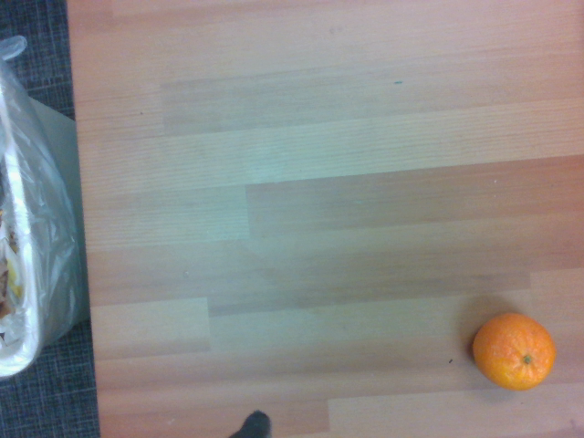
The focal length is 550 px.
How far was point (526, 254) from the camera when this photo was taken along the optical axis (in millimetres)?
428

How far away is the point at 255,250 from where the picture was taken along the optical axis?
430 mm

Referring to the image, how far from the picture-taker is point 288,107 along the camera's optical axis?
1.410 ft

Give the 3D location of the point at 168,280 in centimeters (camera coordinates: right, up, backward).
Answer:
(-9.7, -5.2, -43.1)

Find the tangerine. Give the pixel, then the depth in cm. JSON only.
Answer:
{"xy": [514, 350], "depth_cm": 38.5}

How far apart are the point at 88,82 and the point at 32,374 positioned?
0.876 metres

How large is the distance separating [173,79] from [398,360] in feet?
0.914

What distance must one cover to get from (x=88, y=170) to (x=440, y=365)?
0.311 meters

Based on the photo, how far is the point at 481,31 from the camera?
42.8 centimetres

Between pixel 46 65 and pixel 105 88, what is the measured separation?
797 millimetres

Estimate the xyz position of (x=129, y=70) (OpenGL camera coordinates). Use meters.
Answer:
(-0.127, 0.111, -0.432)

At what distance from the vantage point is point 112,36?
43.2 cm

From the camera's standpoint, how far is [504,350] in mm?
387

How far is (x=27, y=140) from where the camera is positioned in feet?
1.784

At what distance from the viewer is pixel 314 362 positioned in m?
0.429
